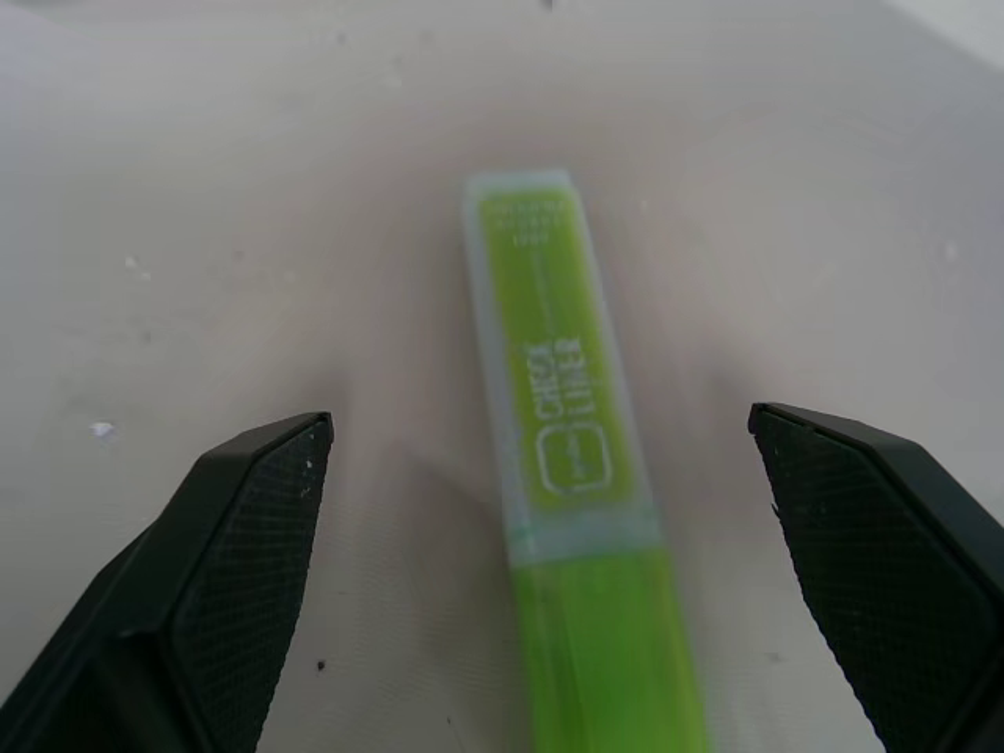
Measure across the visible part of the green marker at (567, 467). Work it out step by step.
Real size ≈ 2.5 cm
Opposite edges: (501, 477), (640, 457)
Size in the image = √((640 − 501)² + (477 − 457)²) = 140 px
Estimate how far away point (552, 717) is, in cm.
9.2
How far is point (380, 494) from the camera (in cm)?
12.2
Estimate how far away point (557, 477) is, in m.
0.11
